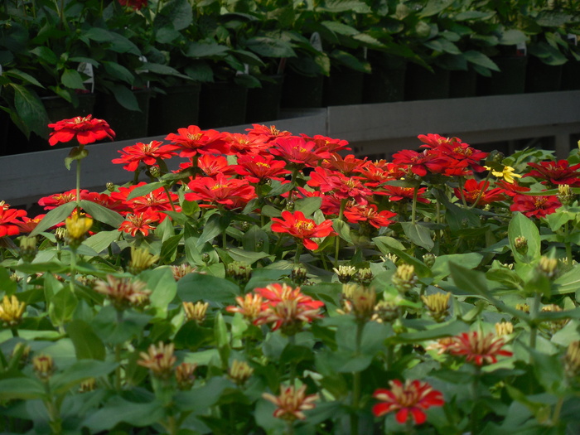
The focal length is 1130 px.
<question>What gripper opening do I need for the green leaf at (529, 235) in meters?</question>
<answer>0.03m.</answer>
<question>Could you tell me how long the yellow flower at (505, 173) is in the real world in meters?</question>
<answer>0.05m.</answer>
<question>How much does the red zinnia blossom at (407, 400) measure along its longest side in meters?</question>
<answer>0.05m.</answer>
